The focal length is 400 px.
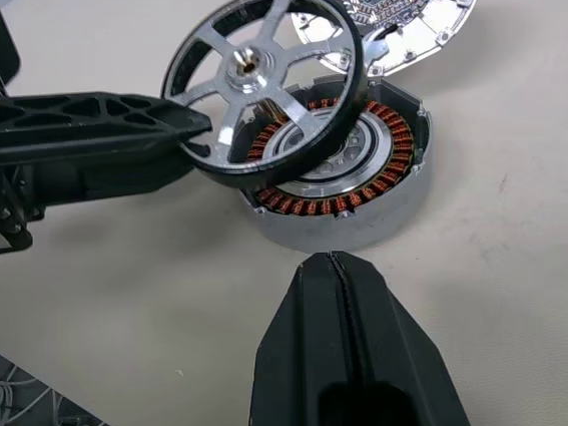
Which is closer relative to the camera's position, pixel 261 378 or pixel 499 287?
pixel 261 378

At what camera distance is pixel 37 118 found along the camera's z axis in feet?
0.42

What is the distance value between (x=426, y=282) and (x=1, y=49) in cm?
20.2

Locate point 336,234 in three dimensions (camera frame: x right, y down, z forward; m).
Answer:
(0.021, 0.009, 0.164)

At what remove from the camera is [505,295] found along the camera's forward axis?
14.2 centimetres

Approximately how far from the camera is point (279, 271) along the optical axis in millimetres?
176

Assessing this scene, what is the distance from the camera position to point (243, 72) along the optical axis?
150 mm

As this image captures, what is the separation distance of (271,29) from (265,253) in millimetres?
95

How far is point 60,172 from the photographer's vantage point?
14.8cm

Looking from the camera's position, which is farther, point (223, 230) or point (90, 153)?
point (223, 230)

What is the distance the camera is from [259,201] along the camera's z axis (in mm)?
173

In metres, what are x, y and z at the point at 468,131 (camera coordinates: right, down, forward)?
(0.088, -0.039, 0.190)

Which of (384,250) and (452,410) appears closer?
(452,410)

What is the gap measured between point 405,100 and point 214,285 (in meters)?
0.12

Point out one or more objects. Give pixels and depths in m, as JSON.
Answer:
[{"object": "spoked rotor", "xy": [258, 85], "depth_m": 0.147}, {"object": "motor housing", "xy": [343, 175], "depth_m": 0.170}]

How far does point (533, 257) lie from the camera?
0.484ft

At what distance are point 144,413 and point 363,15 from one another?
20.7 centimetres

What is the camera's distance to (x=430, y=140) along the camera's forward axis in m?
0.16
